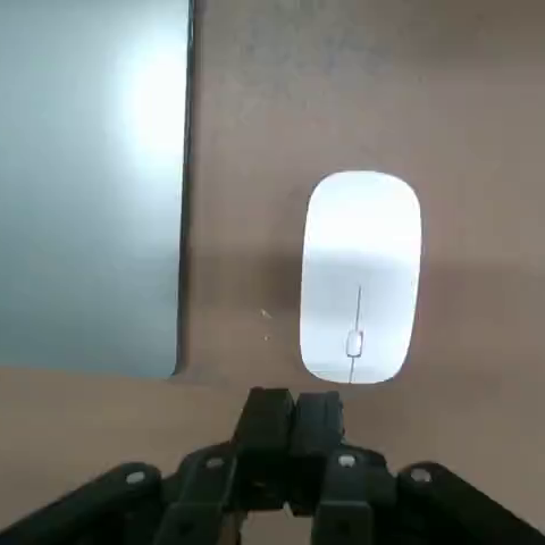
Input: How far away does the white mouse seen at x=360, y=275 sit from the point where this was shot?
Output: ~22.1 cm
Input: Okay, and how long is the white mouse seen at x=360, y=275?
Output: ~11.1 cm
Input: Need depth of the MacBook seen at x=70, y=182 from the camera.
Output: ~21.9 cm
Input: Not the length, the width: how wide is the white mouse seen at x=360, y=275?
Output: ~5.9 cm
